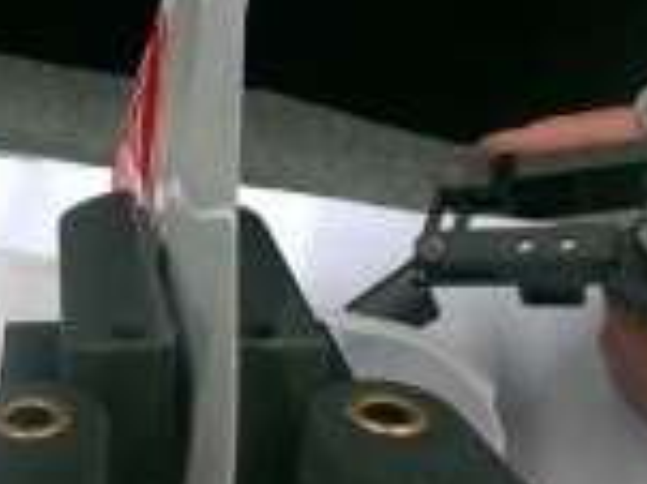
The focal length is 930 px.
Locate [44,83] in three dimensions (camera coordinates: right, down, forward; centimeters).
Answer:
(-40.2, -23.4, 132.0)

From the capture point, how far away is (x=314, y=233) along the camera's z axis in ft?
1.20

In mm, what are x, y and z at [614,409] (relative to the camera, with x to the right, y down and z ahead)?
(93, 56, 335)

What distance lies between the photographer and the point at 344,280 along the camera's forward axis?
1.156 feet

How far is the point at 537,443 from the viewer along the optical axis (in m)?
0.32

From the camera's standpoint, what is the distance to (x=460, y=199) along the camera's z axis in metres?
0.29

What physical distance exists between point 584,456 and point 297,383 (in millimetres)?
254

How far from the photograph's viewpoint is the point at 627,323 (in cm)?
29.5

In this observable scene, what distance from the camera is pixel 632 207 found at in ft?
0.92

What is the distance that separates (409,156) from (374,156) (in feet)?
0.15

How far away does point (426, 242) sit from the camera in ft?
0.93

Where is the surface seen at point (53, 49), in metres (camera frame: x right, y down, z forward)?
(-0.314, -0.228, 1.064)

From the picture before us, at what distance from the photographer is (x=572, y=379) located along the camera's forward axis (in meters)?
0.34

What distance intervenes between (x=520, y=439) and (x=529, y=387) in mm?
21

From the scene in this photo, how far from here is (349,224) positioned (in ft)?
1.22

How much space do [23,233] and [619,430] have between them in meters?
0.22

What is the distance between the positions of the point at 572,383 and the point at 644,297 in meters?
0.08
